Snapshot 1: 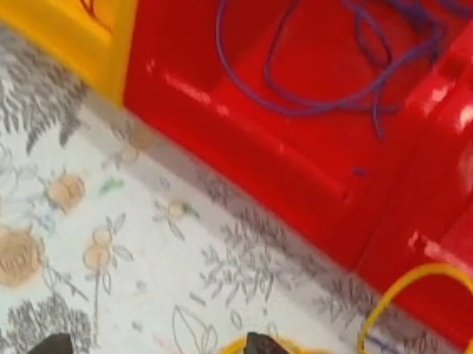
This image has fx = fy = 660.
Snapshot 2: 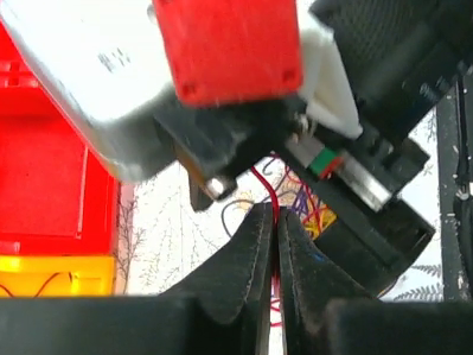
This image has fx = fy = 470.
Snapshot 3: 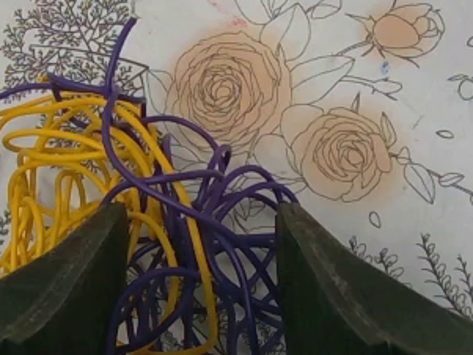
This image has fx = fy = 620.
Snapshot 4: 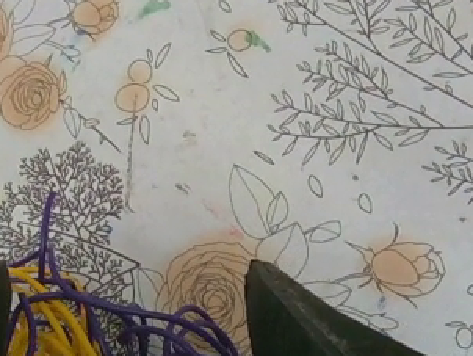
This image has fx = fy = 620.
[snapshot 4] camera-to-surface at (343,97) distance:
20.3 cm.
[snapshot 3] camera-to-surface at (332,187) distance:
17.8 cm.
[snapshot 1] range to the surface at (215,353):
26.0 cm.
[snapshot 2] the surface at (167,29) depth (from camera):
6.9 cm.
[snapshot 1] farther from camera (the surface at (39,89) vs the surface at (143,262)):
The surface at (39,89).
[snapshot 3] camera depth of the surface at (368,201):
17.4 cm.
